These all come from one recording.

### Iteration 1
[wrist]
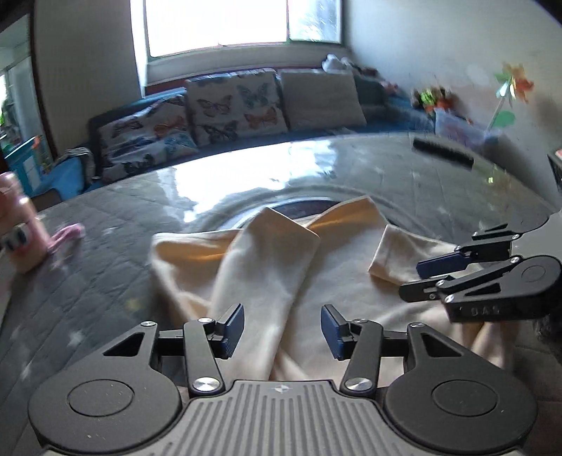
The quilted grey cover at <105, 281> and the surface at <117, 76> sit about 5.8 ft from each other.
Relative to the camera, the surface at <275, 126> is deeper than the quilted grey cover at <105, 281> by 4.1 ft.

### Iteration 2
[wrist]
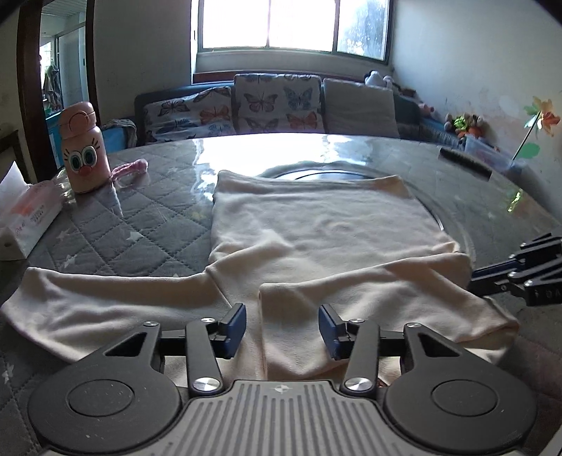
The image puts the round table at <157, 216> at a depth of 1.0 ft.
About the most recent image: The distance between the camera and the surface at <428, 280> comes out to 0.7 ft.
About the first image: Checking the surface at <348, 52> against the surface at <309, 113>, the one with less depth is the surface at <309, 113>.
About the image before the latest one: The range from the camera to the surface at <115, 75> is 3.9 ft.
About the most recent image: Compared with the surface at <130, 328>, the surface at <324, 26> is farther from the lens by 6.1 ft.
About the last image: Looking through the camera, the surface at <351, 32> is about 6.8 ft away.
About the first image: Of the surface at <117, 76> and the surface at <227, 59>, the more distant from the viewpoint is the surface at <227, 59>.
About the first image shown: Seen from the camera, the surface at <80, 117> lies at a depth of 4.1 ft.
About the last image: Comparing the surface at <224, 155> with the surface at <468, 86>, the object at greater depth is the surface at <468, 86>.
